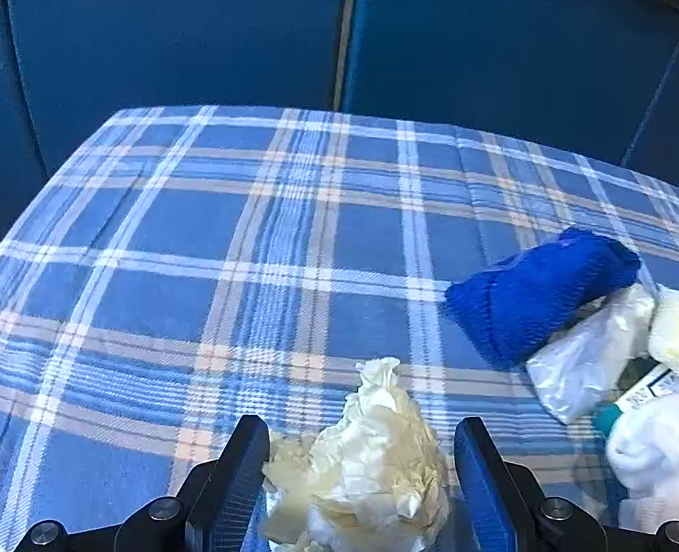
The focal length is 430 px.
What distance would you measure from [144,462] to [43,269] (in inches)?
4.94

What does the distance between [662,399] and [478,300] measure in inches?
3.32

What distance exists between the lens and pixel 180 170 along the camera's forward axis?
25.2 centimetres

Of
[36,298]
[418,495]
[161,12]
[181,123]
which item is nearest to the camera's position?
[418,495]

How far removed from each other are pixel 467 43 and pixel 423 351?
0.41 m

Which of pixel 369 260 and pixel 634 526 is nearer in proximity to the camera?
pixel 634 526

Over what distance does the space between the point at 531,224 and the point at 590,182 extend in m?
0.10

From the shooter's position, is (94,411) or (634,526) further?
(94,411)

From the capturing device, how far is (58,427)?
0.441 feet

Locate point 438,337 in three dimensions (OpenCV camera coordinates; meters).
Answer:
(0.042, 0.026, 0.179)

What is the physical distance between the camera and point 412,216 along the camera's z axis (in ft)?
0.77

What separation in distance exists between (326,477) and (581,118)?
1.964 feet

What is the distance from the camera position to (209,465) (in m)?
0.09

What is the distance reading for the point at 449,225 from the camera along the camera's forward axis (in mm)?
233

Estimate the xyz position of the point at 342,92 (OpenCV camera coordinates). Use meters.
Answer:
(0.001, -0.211, 0.463)

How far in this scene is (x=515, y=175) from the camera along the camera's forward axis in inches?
10.99

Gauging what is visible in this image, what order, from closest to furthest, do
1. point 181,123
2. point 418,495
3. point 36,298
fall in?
1. point 418,495
2. point 36,298
3. point 181,123

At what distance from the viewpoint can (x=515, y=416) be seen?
15.5 centimetres

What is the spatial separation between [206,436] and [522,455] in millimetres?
119

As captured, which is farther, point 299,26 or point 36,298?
point 299,26

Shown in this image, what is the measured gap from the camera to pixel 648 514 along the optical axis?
0.315 ft

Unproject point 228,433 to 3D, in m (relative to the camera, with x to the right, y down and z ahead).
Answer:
(-0.040, 0.055, 0.143)

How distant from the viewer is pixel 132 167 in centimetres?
25.4
